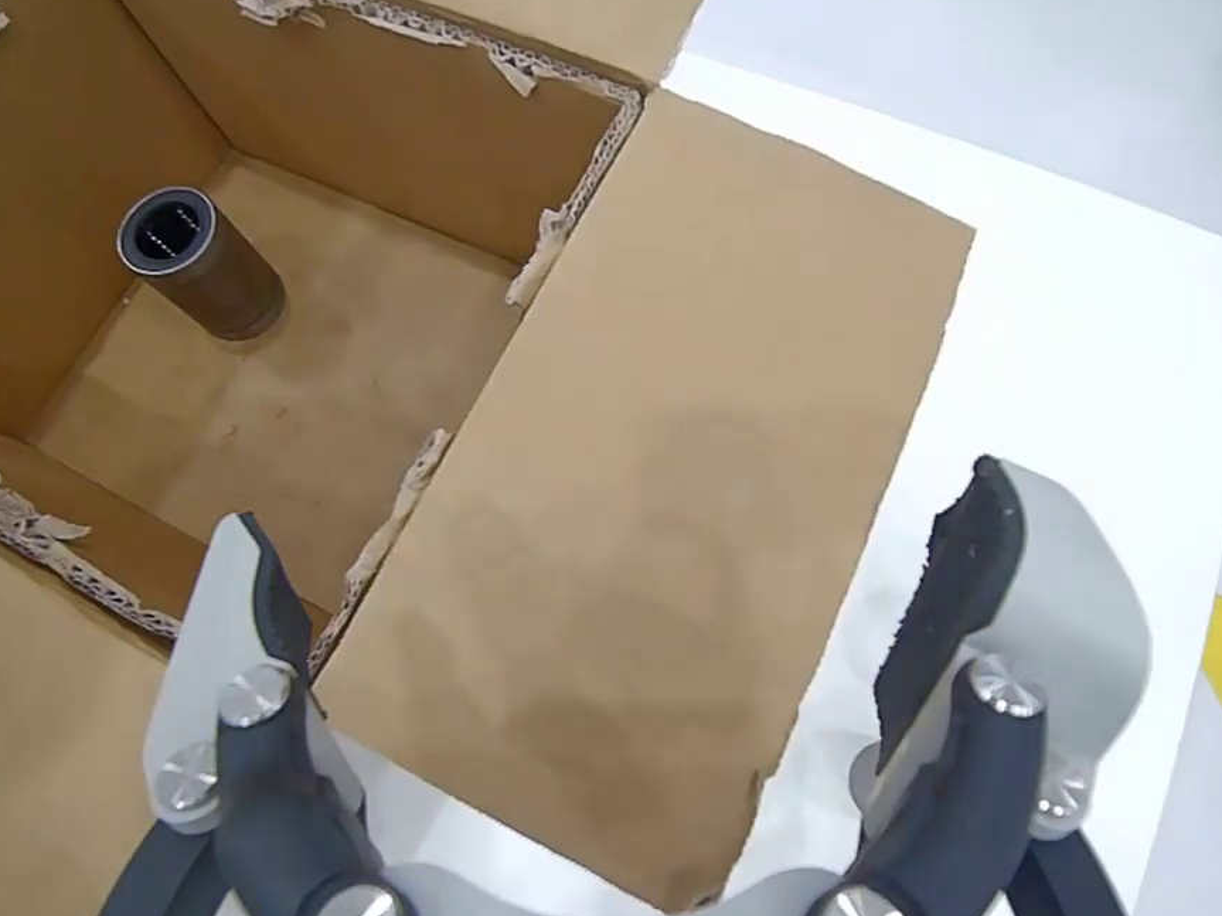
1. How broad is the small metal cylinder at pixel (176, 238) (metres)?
approximately 0.050 m
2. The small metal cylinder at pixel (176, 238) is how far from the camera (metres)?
approximately 0.343 m
